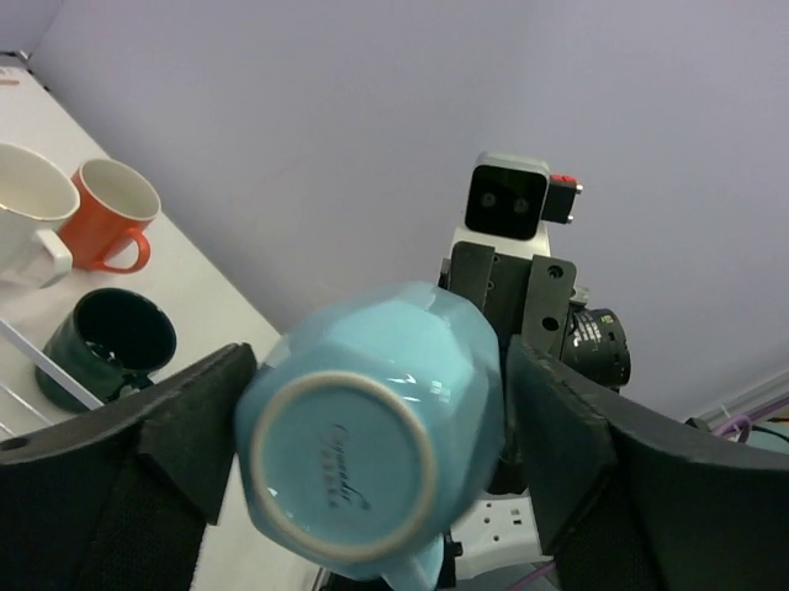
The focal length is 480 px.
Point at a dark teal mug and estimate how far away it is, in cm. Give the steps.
Position in the image: (116, 337)
Edge pixels: (73, 310), (152, 371)
Apparent size = sqrt((152 - 73)^2 + (371 - 310)^2) = 100 px
True size ≈ 8.6 cm
Depth = focal length * true size / apparent size = 480 * 8.6 / 100 = 41.3 cm
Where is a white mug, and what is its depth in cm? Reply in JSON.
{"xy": [40, 197], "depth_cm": 42.3}
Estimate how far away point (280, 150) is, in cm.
67.7
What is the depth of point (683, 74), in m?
0.56
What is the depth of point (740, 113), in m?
0.56
